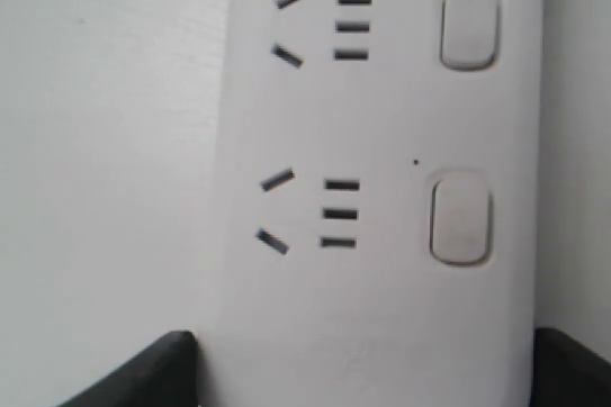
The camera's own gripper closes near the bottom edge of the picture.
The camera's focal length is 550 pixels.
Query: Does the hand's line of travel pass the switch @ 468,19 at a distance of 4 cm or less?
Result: No
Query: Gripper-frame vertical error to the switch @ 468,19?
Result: Up by 0.075 m
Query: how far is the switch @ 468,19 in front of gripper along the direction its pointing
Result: 0.029 m
